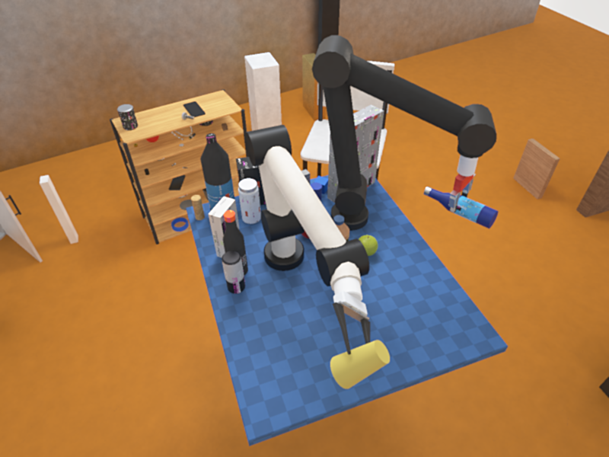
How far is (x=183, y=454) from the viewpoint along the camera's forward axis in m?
1.806

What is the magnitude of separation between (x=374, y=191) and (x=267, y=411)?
2.914ft

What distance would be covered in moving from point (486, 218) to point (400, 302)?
369 mm

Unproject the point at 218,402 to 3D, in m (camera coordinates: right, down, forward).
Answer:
(-0.371, 0.754, 1.960)

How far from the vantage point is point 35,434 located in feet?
6.122

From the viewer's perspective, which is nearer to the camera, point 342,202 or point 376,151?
point 342,202

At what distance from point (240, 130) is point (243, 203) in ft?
3.802

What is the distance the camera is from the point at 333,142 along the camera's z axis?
132.4 centimetres

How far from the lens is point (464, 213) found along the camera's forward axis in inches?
55.10

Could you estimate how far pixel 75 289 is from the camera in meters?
2.414

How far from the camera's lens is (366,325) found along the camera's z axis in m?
1.033

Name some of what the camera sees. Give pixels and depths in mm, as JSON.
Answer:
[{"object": "cylinder", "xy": [198, 207], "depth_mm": 1511}, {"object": "bottle", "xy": [466, 208], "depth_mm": 1393}, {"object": "cup", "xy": [358, 363], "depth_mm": 910}, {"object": "jar", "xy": [250, 201], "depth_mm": 1461}]

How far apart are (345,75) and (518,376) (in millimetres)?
1625

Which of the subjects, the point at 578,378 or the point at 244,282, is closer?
the point at 244,282

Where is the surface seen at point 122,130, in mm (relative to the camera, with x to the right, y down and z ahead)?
(-913, -492, 2273)

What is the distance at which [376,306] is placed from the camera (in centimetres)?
128.5

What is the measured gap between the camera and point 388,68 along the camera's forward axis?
244.9 cm

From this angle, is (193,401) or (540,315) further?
(540,315)
